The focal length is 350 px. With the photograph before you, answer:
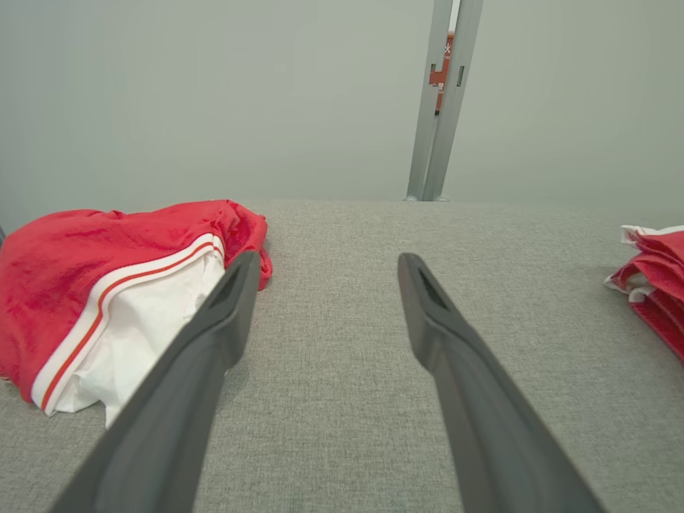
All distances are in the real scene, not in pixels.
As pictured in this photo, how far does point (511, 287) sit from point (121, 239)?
11.87 inches

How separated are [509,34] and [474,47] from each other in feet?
0.198

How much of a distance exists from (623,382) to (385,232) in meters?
0.220

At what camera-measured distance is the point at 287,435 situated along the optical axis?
192mm

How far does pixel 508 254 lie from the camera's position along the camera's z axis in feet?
1.119

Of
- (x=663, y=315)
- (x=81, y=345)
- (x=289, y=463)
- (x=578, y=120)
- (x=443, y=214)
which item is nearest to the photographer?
(x=289, y=463)

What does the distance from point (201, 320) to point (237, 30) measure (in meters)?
0.658

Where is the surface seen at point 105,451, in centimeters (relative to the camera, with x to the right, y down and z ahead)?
(-3.7, 3.1, 5.2)

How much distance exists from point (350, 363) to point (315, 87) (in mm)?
558

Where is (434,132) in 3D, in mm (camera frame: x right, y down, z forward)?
(185, -247, 693)

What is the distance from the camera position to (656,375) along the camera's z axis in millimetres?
233

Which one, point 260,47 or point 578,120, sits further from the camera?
point 578,120

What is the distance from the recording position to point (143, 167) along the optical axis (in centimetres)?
69.5

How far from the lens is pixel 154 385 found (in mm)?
62

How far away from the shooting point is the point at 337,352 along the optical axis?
23.6 cm

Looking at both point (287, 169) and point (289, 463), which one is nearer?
point (289, 463)

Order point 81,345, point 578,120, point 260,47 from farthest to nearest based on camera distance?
point 578,120
point 260,47
point 81,345

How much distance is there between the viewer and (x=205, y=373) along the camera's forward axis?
0.226 feet

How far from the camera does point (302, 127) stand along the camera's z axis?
2.199ft

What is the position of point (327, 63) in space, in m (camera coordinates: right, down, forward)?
(-0.025, -0.348, 0.610)

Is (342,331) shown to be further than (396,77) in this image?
No

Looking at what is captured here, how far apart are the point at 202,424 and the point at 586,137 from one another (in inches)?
34.10

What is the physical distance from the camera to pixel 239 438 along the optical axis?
7.43 inches
